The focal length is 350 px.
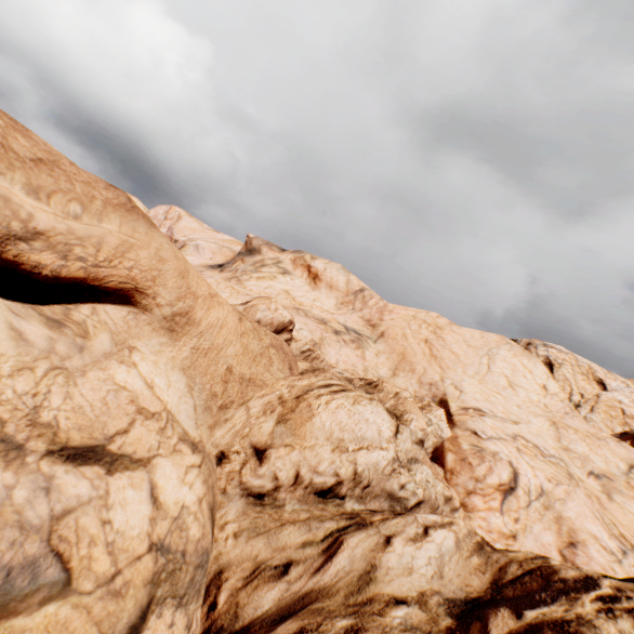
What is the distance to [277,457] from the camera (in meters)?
9.35

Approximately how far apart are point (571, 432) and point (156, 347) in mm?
19868

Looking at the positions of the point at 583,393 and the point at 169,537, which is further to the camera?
the point at 583,393

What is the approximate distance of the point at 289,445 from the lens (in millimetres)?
9591

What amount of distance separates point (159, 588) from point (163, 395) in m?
4.07

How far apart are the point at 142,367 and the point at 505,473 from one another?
47.2 feet

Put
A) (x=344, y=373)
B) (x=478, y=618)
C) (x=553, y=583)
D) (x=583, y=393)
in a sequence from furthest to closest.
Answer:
(x=583, y=393)
(x=344, y=373)
(x=553, y=583)
(x=478, y=618)

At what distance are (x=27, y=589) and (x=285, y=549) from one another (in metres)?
4.48

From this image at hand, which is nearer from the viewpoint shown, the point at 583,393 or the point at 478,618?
the point at 478,618

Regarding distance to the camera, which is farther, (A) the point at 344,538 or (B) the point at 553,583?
(A) the point at 344,538

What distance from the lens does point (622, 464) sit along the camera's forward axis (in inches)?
624

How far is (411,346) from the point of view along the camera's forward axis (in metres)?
24.4

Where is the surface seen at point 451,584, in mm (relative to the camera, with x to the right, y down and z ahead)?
(2421, 4800, 6245)

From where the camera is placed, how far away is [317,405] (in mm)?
10042

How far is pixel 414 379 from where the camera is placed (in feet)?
70.9

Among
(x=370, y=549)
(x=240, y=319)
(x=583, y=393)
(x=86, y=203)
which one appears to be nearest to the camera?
(x=370, y=549)

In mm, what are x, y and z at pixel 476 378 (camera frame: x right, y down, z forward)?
(9904, 3795, 21318)

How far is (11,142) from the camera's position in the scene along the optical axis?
781cm

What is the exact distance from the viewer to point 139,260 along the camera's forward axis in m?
8.90

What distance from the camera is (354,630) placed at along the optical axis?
524 cm

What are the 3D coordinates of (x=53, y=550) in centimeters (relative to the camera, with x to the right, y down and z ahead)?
(-397, 352, 537)

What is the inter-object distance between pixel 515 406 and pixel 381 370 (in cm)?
816

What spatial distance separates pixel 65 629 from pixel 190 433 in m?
4.48
